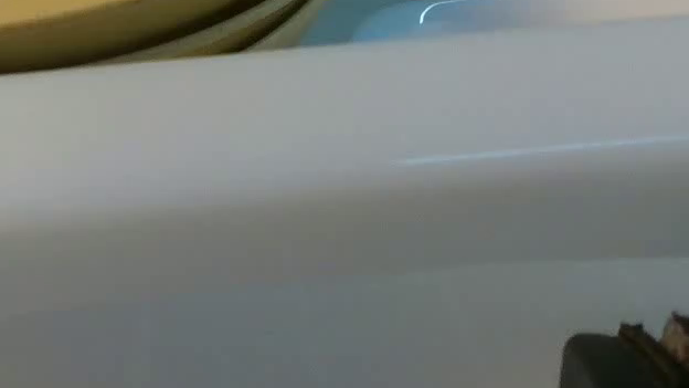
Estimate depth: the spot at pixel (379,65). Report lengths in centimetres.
13.8 centimetres.
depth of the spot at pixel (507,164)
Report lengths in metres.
0.129 metres.
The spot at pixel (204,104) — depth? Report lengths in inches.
5.1 inches.
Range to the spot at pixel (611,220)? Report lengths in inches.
5.4 inches.
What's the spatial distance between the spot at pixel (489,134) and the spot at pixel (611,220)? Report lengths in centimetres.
2.1 centimetres.
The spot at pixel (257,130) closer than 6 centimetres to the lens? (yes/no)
No.
